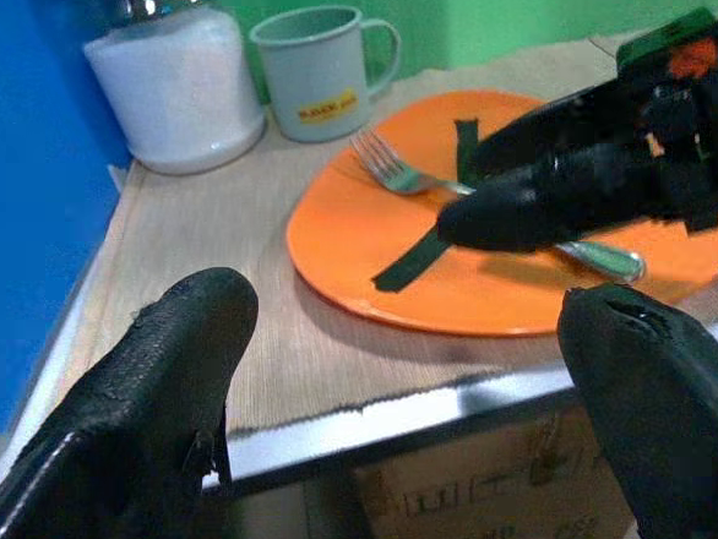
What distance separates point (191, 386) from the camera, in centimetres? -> Approx. 7.3 centimetres.
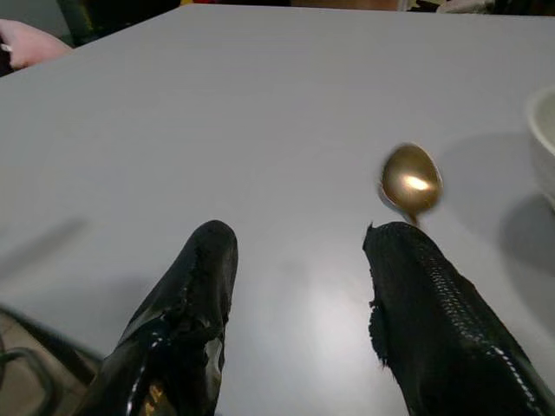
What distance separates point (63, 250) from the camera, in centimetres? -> Approx. 21.1 centimetres.
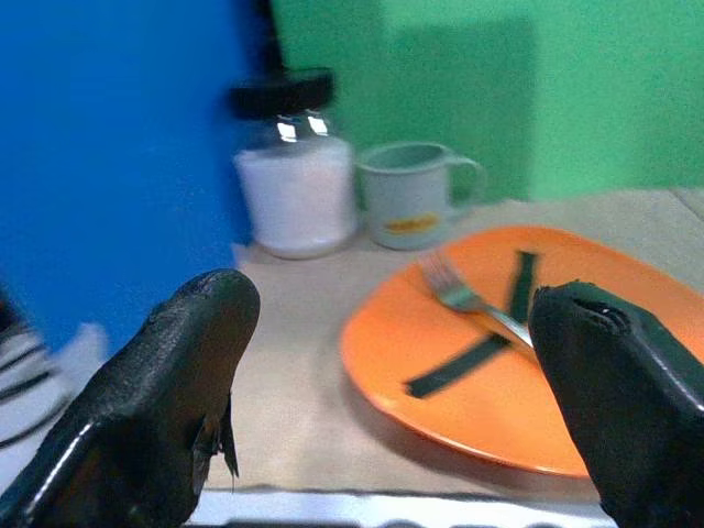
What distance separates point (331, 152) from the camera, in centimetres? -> Approx. 40.4 centimetres.
